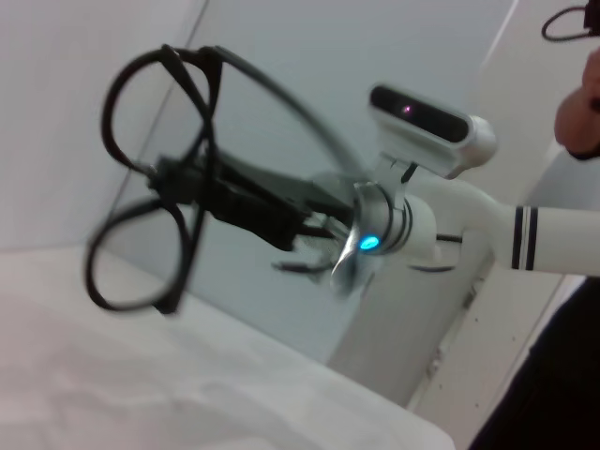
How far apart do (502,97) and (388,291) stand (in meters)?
0.612

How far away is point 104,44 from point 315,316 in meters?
0.439

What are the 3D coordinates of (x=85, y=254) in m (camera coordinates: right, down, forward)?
(-0.275, 0.035, 0.759)

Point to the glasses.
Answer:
(181, 246)

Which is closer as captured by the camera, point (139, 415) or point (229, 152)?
point (139, 415)

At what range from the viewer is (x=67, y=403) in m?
0.431

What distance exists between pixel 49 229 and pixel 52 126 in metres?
0.151

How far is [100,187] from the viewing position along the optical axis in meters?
0.781

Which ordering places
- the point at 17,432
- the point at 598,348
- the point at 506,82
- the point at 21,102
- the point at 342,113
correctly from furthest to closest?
1. the point at 506,82
2. the point at 598,348
3. the point at 342,113
4. the point at 21,102
5. the point at 17,432

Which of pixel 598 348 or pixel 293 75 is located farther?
pixel 598 348

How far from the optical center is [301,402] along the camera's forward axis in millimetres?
642

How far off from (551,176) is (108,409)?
5.255 feet

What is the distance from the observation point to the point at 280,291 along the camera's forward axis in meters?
0.809

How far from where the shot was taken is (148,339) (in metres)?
0.610

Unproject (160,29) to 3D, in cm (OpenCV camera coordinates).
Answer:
(-17.0, -25.3, 73.4)

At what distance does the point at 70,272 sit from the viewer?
686 mm

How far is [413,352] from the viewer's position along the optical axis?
5.624 feet

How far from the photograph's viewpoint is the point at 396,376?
67.55 inches
